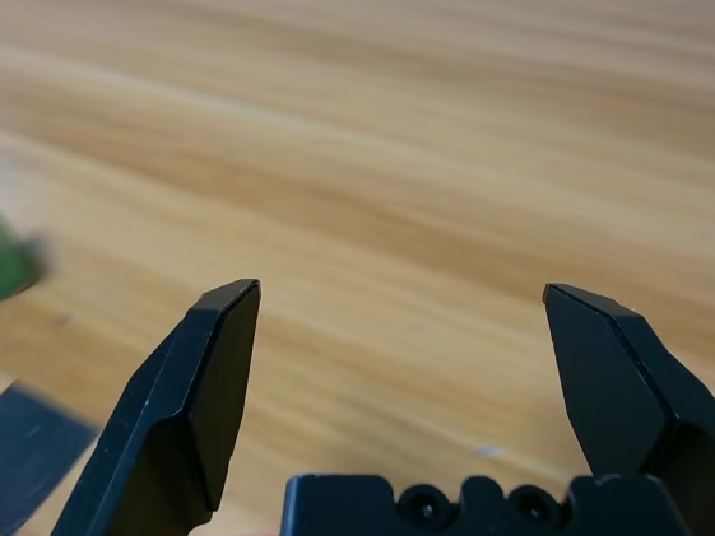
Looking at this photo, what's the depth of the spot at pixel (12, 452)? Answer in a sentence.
In camera coordinates, the spot at pixel (12, 452) has a depth of 21.2 centimetres.

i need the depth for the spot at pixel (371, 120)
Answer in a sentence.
The spot at pixel (371, 120) appears at a camera distance of 36.8 centimetres.

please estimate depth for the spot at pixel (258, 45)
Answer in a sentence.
The camera sees the spot at pixel (258, 45) at a depth of 46.3 centimetres.

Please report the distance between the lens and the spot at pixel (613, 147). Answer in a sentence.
The estimated depth of the spot at pixel (613, 147) from the camera is 32.7 centimetres.

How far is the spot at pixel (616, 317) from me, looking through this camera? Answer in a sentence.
The distance between the lens and the spot at pixel (616, 317) is 9.7 centimetres.

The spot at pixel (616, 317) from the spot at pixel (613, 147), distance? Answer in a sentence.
The estimated distance from the spot at pixel (613, 147) to the spot at pixel (616, 317) is 27.3 centimetres.

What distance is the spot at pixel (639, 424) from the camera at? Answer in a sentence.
From the lens, the spot at pixel (639, 424) is about 8.4 centimetres away.

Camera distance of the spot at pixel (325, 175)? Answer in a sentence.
The estimated depth of the spot at pixel (325, 175) from the camera is 32.9 centimetres.

